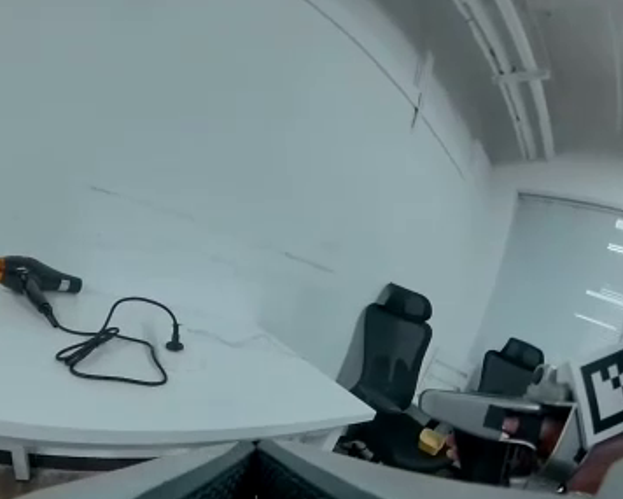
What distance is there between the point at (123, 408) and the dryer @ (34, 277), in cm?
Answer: 47.5 cm
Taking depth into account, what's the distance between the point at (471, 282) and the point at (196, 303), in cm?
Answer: 244.0 cm
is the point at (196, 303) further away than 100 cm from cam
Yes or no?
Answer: no
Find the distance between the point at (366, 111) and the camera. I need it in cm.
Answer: 133.1 cm
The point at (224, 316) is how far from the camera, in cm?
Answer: 93.4 cm
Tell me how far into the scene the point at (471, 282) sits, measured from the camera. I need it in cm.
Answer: 236.9 cm
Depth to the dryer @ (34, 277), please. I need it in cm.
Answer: 42.2 cm
